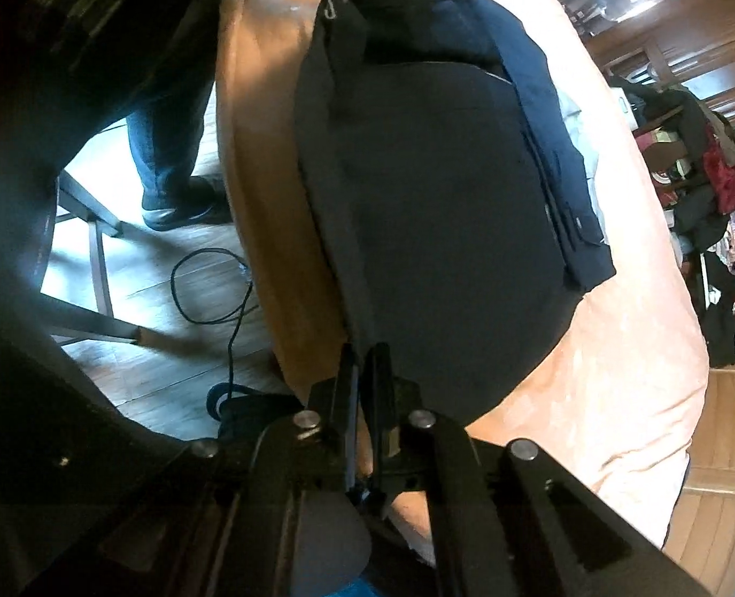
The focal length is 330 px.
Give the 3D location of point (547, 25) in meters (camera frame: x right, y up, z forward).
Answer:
(0.495, 0.733, 0.562)

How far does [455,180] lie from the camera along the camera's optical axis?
0.242 metres

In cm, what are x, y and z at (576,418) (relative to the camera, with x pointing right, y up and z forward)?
(27.1, -16.0, 34.7)

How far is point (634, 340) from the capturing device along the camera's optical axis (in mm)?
503

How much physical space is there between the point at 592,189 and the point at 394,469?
1.911 feet

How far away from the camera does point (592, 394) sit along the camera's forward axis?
1.232 feet

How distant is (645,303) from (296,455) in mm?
829

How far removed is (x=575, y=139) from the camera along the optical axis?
0.432 m

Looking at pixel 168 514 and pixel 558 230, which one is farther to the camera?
pixel 558 230

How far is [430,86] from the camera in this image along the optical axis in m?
0.237

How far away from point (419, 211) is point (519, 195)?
0.129 metres

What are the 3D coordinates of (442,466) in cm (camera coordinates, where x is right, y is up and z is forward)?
(1.7, -3.8, 6.6)

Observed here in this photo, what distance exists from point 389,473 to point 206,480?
0.143ft

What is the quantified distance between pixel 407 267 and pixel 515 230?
0.417 feet

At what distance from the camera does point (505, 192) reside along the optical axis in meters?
0.270

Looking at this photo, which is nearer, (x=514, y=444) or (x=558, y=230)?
(x=514, y=444)

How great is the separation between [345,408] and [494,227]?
0.730 feet

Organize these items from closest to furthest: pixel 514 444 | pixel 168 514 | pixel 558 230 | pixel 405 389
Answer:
pixel 168 514, pixel 514 444, pixel 405 389, pixel 558 230

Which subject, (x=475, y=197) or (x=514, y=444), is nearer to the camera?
(x=514, y=444)

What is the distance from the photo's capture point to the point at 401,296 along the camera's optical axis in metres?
0.215

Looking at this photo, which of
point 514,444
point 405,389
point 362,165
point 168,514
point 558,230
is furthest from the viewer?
point 558,230

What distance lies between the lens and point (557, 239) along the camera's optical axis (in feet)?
1.030

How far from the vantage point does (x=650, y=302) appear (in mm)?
585
